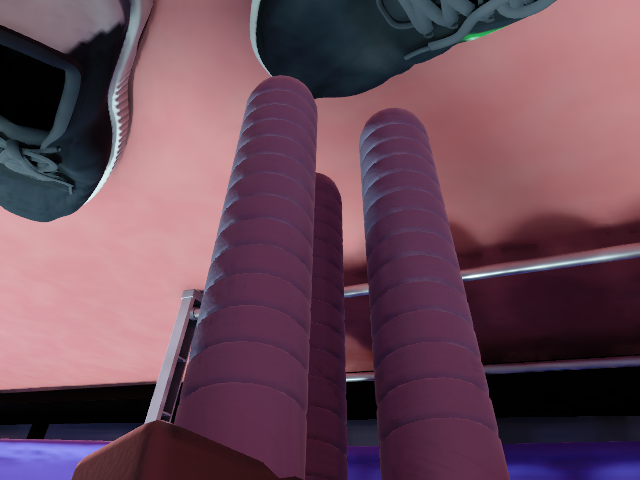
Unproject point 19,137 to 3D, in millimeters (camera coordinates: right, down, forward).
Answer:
(-192, -65, 335)

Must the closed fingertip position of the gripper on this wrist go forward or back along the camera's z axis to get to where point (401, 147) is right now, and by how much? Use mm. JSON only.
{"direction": "back", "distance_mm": 25}

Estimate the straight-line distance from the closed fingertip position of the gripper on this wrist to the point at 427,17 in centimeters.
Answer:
14.9

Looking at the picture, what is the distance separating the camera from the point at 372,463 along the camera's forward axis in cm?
73.4

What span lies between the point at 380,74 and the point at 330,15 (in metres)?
0.047

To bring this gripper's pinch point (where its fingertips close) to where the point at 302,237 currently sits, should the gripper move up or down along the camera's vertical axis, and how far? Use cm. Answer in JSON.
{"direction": "down", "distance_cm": 2.7}

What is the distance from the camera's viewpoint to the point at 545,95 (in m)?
0.360

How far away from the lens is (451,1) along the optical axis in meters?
0.237

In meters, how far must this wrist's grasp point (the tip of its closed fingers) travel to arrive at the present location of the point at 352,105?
0.262

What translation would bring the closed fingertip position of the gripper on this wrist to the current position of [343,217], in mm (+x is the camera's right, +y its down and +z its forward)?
(20, 5, 370)

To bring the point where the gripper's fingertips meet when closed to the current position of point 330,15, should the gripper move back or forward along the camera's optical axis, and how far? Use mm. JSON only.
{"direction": "forward", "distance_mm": 133}

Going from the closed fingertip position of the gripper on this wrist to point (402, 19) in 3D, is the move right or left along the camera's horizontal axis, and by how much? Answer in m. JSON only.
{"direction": "right", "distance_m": 0.039}

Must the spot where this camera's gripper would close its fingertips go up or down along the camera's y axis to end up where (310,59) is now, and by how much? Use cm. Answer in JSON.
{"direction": "up", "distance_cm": 7.4}

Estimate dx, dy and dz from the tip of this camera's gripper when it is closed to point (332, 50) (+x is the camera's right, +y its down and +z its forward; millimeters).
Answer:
(5, -76, 149)

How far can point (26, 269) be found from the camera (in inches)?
27.48

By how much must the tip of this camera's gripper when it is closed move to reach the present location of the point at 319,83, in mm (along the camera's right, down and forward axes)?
(-3, -65, 170)

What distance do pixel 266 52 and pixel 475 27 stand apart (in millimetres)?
113

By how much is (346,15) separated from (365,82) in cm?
4.5

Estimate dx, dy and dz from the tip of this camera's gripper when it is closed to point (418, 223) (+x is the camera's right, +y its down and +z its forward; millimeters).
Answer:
(16, 24, -43)

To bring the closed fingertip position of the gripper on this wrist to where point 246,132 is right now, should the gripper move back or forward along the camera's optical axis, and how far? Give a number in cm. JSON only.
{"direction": "back", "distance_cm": 3.2}
